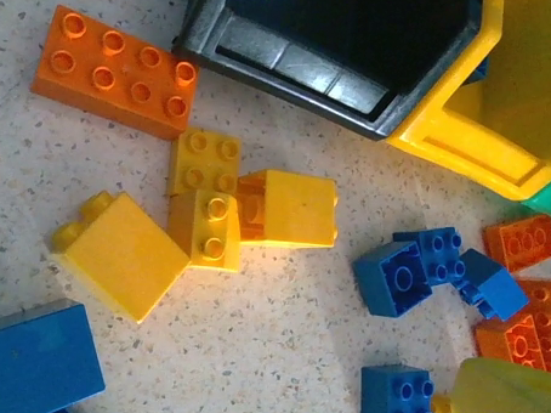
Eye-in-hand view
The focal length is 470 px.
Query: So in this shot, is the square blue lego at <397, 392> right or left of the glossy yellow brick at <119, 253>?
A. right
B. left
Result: A. right
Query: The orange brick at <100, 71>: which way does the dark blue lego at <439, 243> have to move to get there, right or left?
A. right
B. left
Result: B. left
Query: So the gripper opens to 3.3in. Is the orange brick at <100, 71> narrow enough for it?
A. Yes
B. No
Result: A. Yes
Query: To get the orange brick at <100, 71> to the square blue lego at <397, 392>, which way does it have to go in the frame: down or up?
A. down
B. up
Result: A. down
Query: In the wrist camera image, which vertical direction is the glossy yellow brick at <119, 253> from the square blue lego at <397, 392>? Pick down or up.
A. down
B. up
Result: B. up
